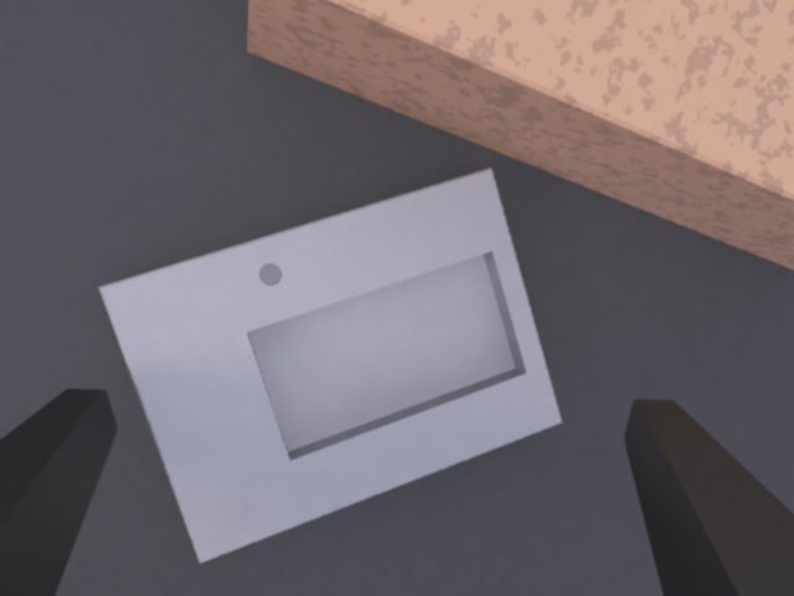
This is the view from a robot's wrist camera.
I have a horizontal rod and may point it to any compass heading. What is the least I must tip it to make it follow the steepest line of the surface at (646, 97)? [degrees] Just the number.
0
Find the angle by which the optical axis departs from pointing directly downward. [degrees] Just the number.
13
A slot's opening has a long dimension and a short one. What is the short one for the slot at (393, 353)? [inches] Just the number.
1.2
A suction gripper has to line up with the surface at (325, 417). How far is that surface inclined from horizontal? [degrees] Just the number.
0
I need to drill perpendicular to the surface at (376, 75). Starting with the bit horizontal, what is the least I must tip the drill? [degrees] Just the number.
0
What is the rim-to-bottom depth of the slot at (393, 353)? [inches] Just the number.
0.3
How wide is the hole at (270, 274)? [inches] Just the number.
0.2
